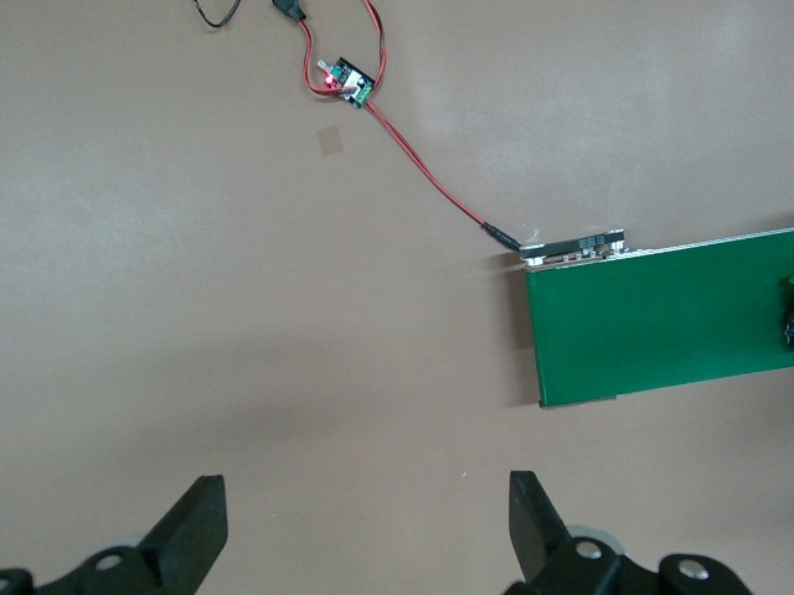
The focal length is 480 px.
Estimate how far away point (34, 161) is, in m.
0.547
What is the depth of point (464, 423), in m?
0.598
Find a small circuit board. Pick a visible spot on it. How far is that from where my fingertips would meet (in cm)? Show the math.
Where the fingertips would meet: at (370, 484), depth ~ 16.4 cm
Small circuit board: at (343, 74), depth ~ 52.7 cm
Ahead = object depth - fingertip depth = 52.7 - 16.4 = 36.3 cm
Right of the fingertips ~ -5.3 cm
Down from the fingertips ~ -31.3 cm
Total distance = sqrt(ahead**2 + right**2 + down**2) = sqrt(36.3**2 + (-5.3)**2 + (-31.3)**2) = 48.2 cm
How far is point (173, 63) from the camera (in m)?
0.532
